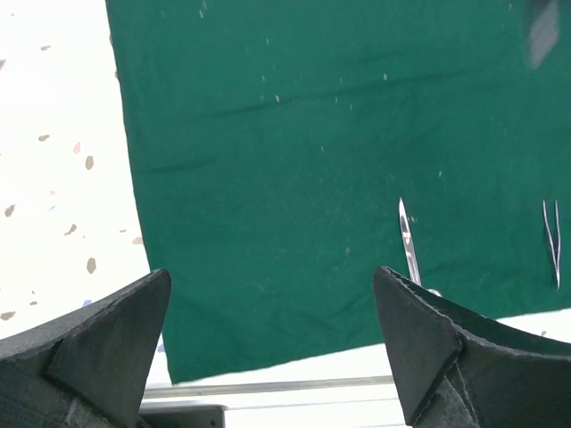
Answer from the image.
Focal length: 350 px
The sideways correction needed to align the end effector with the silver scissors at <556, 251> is 32 cm right.
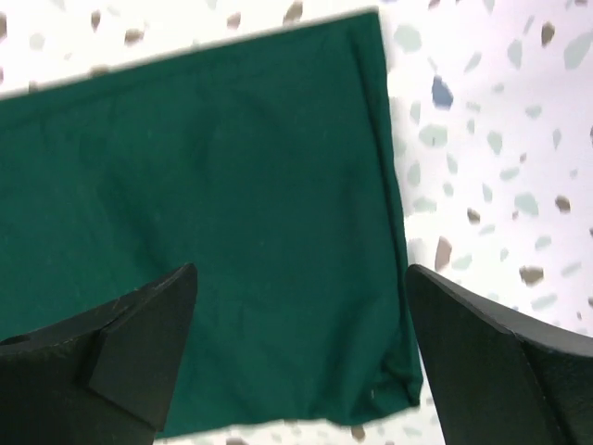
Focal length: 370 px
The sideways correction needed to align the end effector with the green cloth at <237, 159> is 4 cm left.
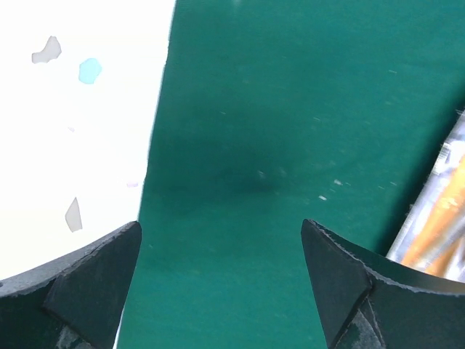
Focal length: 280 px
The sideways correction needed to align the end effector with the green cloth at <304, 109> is 5 cm right.
